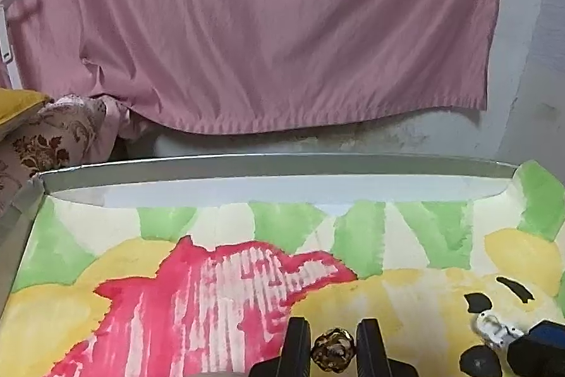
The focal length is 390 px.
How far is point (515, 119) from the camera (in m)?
1.351
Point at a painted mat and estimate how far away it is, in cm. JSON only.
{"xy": [225, 286], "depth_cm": 18.9}
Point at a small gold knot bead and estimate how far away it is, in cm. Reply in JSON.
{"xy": [334, 350], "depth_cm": 12.2}
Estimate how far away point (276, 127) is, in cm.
121.1
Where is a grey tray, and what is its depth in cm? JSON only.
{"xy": [275, 167], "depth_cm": 24.2}
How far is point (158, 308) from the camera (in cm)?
17.3
